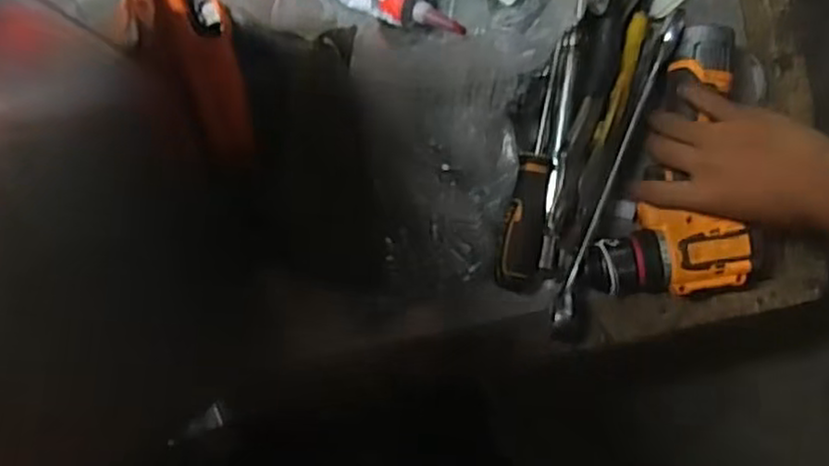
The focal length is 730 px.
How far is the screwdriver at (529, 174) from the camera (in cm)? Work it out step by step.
Edges: (551, 59), (517, 293)
Actual span parallel to the image plane: about 18.9 cm
Apparent span = sqrt((551 - 517)^2 + (293 - 59)^2) = 236 px
Depth = focal length * actual span / apparent span = 730 * 18.9 / 236 = 58.5 cm
